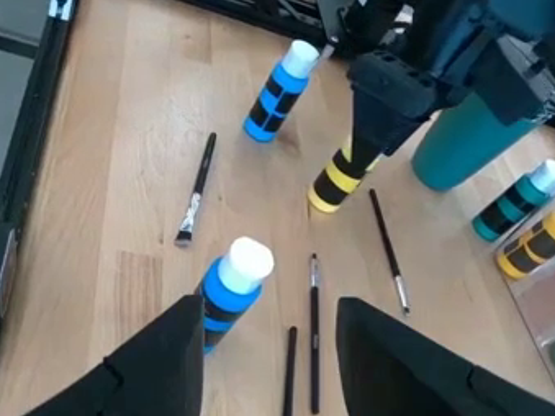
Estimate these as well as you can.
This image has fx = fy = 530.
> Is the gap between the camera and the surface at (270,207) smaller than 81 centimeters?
Yes.
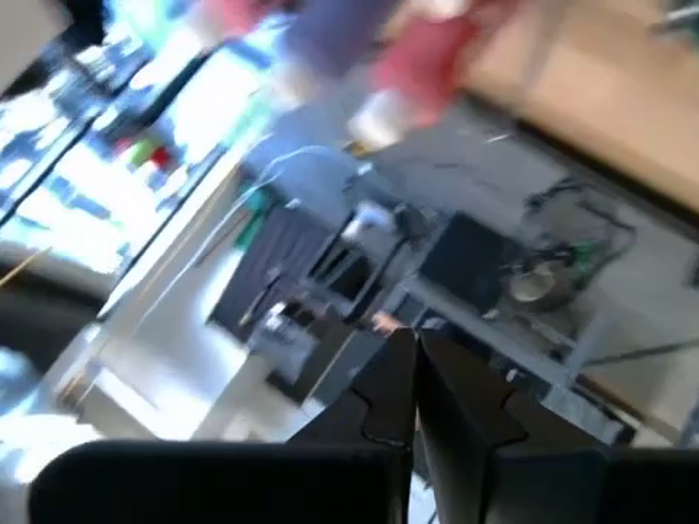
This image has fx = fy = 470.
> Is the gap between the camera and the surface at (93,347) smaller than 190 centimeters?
No.
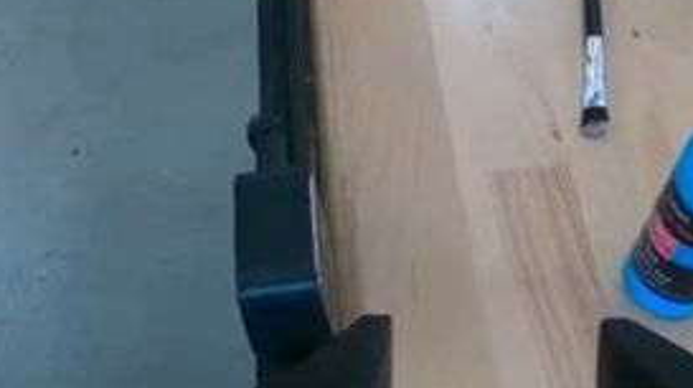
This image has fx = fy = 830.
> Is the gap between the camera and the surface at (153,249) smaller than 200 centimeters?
Yes.
